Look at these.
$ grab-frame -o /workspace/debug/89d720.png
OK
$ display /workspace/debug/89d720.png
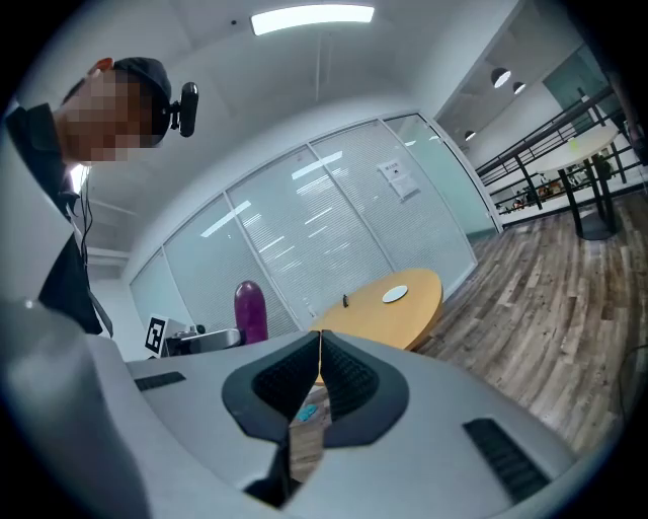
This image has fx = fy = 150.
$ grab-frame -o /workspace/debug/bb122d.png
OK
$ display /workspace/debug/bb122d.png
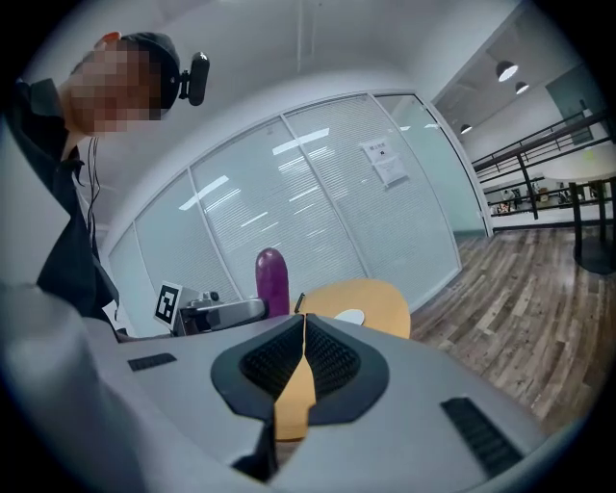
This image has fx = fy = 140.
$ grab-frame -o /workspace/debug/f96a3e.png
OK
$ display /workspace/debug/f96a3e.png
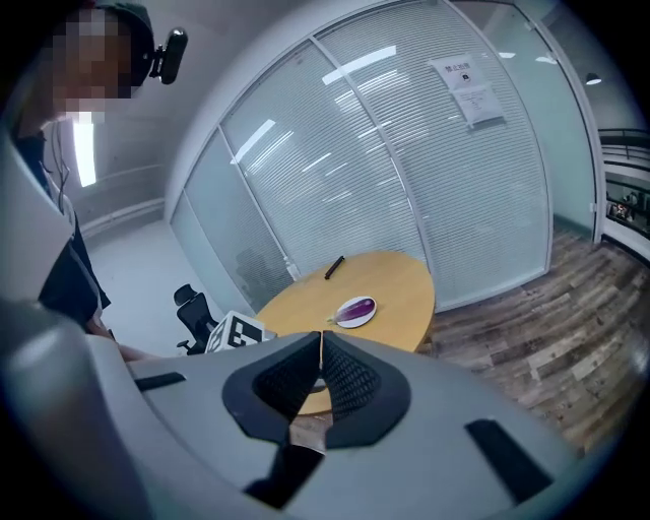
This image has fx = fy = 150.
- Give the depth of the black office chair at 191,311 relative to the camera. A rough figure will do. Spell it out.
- One hundred forty-three centimetres
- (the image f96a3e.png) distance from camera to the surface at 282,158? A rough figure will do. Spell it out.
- One hundred one centimetres
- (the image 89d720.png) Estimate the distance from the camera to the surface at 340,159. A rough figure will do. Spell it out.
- One hundred fifty-five centimetres
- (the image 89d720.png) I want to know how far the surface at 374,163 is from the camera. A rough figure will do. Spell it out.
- One hundred fifty-six centimetres
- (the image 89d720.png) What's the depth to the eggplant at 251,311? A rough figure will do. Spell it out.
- Nineteen centimetres
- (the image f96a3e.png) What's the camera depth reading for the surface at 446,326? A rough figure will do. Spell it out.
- Ninety-four centimetres
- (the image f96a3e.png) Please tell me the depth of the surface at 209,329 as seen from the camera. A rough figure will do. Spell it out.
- One hundred fifty-four centimetres
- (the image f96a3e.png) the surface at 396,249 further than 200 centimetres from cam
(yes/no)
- No
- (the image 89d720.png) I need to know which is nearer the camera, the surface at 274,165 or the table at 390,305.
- The table at 390,305
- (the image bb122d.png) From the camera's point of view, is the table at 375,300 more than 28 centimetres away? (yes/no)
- Yes
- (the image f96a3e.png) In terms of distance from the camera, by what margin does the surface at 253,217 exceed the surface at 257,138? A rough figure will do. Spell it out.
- Thirty-three centimetres
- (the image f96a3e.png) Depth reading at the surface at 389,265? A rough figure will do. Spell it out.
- Seventy-three centimetres
